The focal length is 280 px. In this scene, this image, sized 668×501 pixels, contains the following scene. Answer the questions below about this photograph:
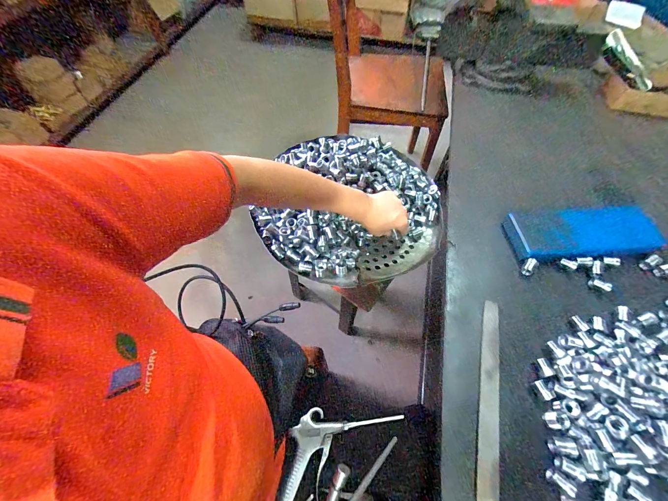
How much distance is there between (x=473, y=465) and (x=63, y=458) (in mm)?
400

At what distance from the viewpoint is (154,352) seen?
0.231 metres

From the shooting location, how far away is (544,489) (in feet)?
1.062

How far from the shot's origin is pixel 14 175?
0.162 metres

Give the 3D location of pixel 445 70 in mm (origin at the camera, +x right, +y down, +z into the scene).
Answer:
(350, -565, 883)

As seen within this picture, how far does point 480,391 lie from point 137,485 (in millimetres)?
390

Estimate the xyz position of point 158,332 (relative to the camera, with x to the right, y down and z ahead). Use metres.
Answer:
(-0.151, 0.070, 0.241)

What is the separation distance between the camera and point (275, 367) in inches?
17.81

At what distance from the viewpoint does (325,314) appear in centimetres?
100.8

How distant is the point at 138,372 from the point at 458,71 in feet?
3.559

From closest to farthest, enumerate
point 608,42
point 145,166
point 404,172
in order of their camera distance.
point 145,166 < point 404,172 < point 608,42

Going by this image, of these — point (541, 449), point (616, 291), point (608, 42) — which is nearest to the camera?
point (541, 449)

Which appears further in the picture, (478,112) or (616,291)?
(478,112)

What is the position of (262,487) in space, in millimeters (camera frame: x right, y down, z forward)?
(-83, 276, 326)

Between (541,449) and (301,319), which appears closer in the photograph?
(541,449)

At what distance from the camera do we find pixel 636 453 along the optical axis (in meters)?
0.322

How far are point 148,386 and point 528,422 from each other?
0.443 meters

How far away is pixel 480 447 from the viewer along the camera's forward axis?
35.4cm

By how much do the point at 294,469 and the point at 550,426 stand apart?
1.109ft

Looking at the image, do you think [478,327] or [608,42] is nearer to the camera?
[478,327]

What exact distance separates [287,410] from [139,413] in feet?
0.869

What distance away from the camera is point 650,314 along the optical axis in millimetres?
427

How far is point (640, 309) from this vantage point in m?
0.432
